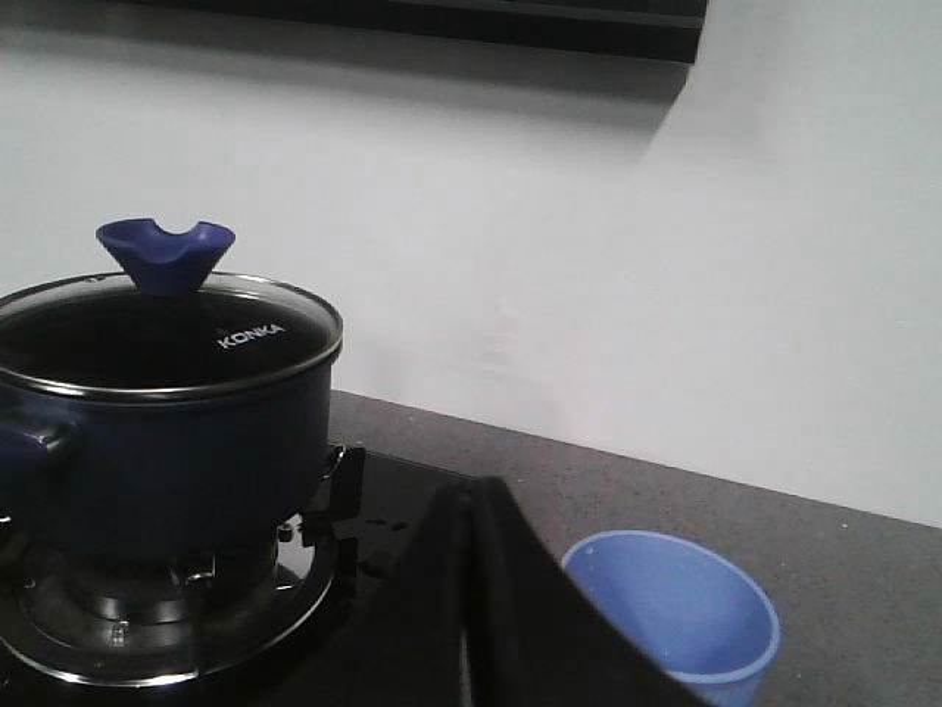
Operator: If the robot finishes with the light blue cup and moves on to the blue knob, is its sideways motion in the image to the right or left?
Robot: left
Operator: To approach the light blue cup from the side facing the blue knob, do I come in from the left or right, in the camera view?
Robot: left
